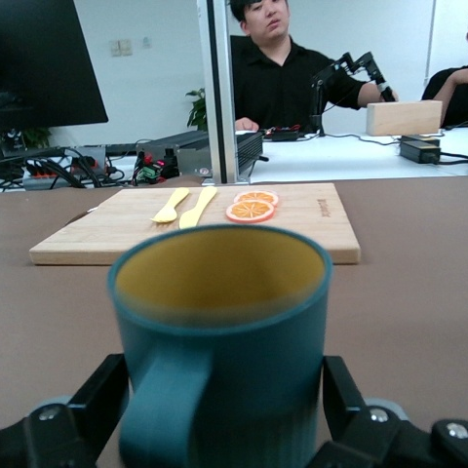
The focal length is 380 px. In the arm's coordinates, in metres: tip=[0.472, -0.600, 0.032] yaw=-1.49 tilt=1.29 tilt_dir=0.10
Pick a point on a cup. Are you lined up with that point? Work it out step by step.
Cup: at (220, 304)
Spot straight below the gripper: (225, 380)
Error right in the picture ≈ -0.001 m
Error up in the picture ≈ 0.022 m
Picture right, in the arm's axes = (cos(yaw), sin(yaw)) = (cos(-1.49), sin(-1.49)) = (0.081, -0.997)
Picture up, in the arm's axes = (-sin(yaw), cos(yaw)) = (0.997, 0.081)
Move = error right × picture right + error up × picture up = -0.001 × (0.081, -0.997) + 0.022 × (0.997, 0.081) = (0.022, 0.003) m
Target = tip + move = (0.472, -0.600) + (0.022, 0.003) = (0.494, -0.597) m
Distance to move = √(0.022² + 0.003²) = 0.022 m
Lined up (within 0.02 m)? 0.022 ≥ 0.02, so no
